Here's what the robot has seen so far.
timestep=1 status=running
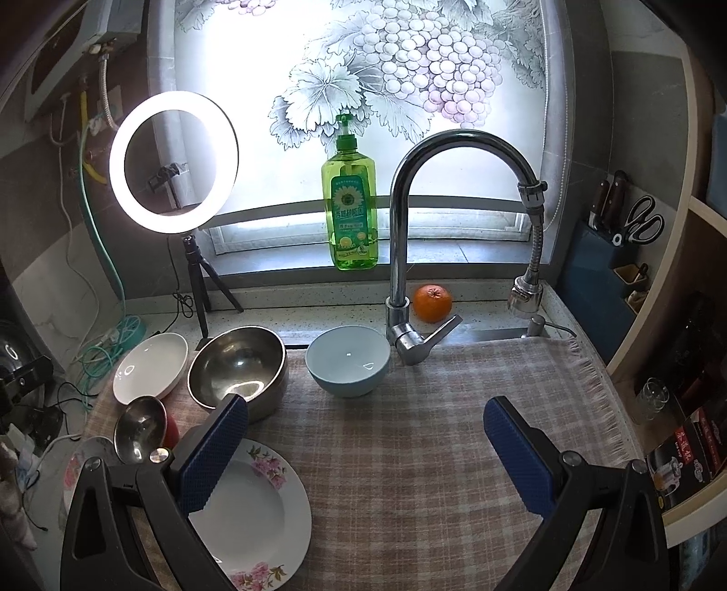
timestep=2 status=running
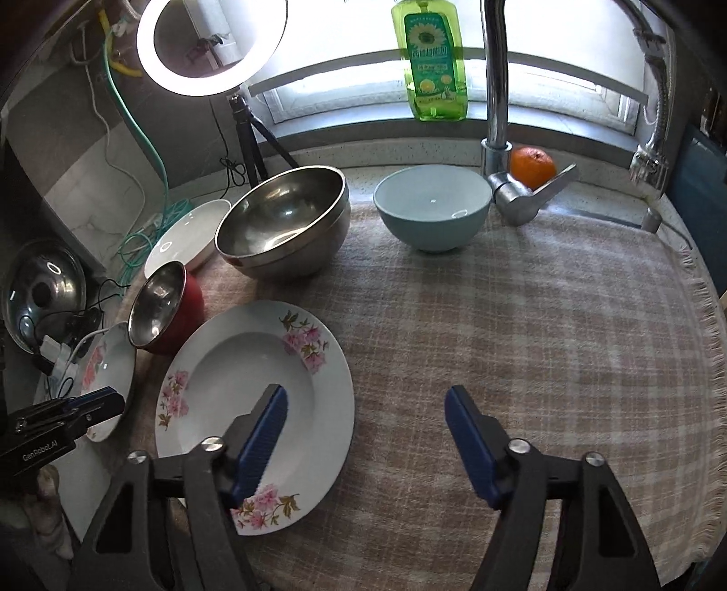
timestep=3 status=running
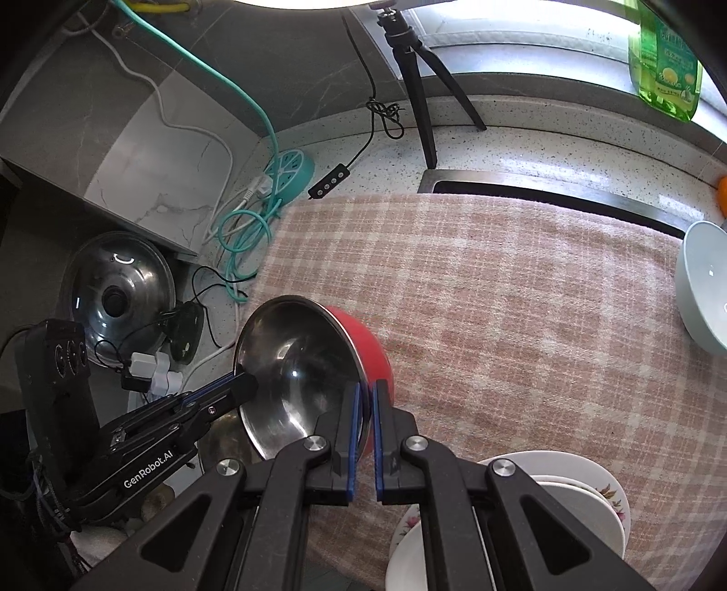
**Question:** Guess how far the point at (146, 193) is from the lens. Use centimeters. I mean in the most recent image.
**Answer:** About 34.6 centimeters.

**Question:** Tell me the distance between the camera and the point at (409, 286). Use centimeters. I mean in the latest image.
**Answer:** About 25.9 centimeters.

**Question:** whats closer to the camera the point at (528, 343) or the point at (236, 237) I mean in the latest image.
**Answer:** The point at (528, 343).

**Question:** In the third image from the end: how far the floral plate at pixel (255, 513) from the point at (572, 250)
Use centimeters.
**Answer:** About 71.4 centimeters.

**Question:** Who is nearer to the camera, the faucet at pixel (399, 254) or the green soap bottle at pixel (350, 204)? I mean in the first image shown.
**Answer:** The faucet.

